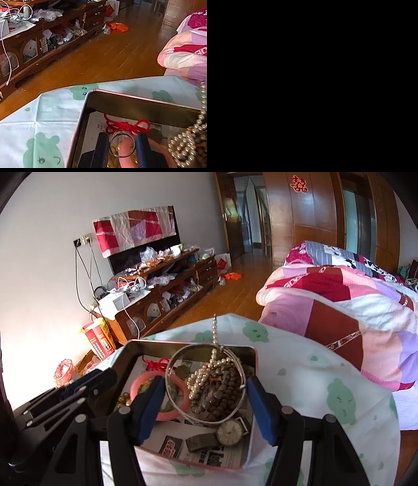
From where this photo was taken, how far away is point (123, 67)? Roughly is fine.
approximately 5 ft
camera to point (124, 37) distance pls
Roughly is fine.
approximately 7 ft
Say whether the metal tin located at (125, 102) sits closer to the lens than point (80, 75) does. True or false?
true
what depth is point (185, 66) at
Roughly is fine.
approximately 2 ft
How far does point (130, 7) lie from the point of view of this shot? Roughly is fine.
approximately 11 ft
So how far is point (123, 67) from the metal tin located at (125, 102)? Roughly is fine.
approximately 4 ft
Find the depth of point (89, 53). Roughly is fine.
approximately 5 ft
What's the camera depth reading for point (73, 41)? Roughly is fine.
approximately 5 ft
